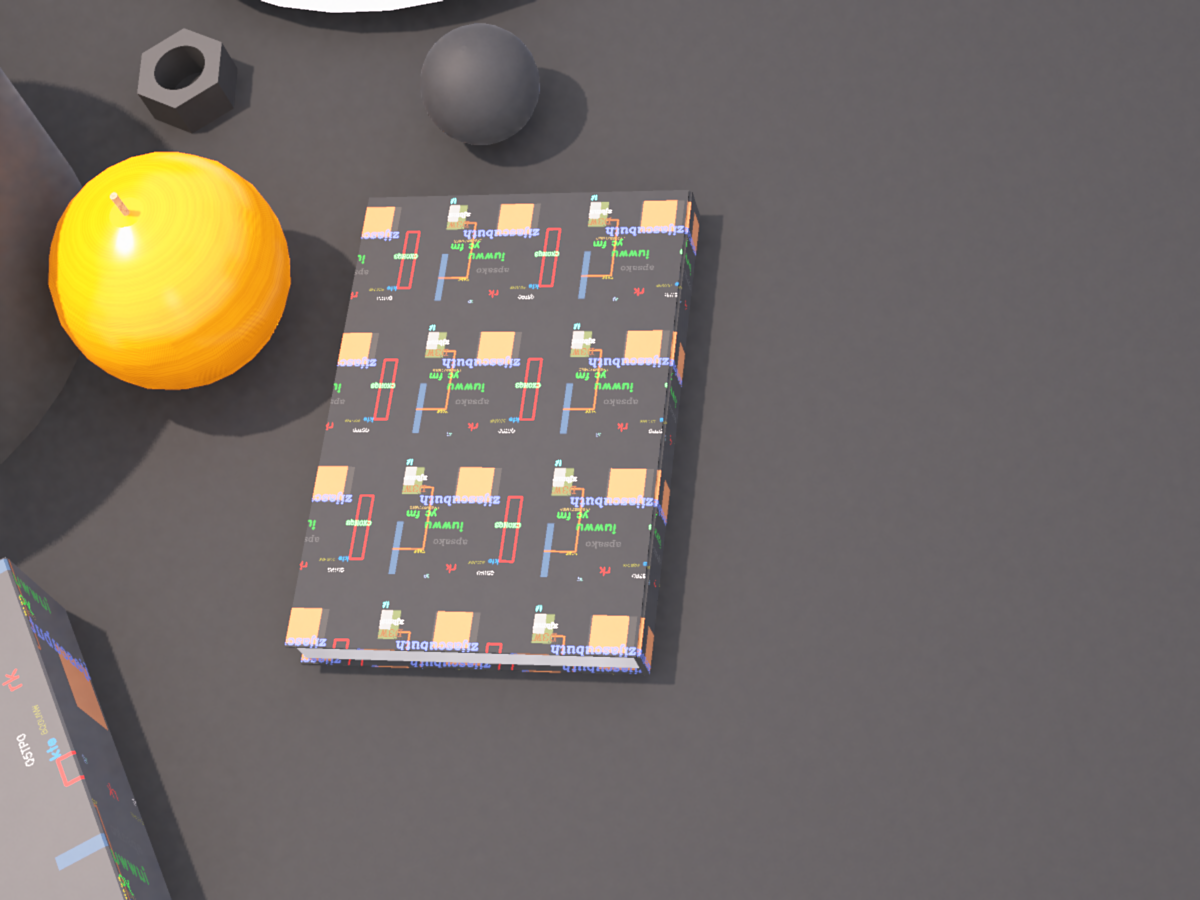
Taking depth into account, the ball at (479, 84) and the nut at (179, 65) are 14 centimetres apart.
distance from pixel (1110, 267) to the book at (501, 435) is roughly 21 centimetres
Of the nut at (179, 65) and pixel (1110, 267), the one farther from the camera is the nut at (179, 65).
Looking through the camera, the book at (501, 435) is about 71 centimetres away.
